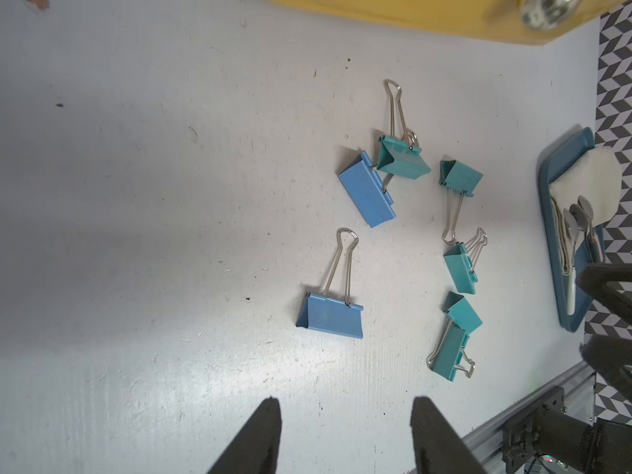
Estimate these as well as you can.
Prompt: Seen from the camera, which is farther off, the point at 506,300 or the point at 183,436?
Response: Looks like the point at 506,300.

Prompt: how far is it the point at 390,301 to the point at 183,436
Response: Approximately 0.184 m.

Prompt: Say the depth of the point at 399,108.
Response: Somewhere near 0.249 m.

Prompt: Where along the depth axis is the point at 149,339, counting from the camera?
Response: It's about 0.154 m away.

Prompt: Can you tell how far the point at 555,66 is from the camera?
Response: Looks like 0.425 m.

Prompt: the depth at the point at 386,391?
Response: Roughly 0.242 m.

Prompt: What is the direct line distance between the point at 399,108 and the point at 149,339?
Response: I get 0.258 m.

Prompt: How far off is the point at 390,301 from whoever took this picture?
Response: Its depth is about 0.245 m.

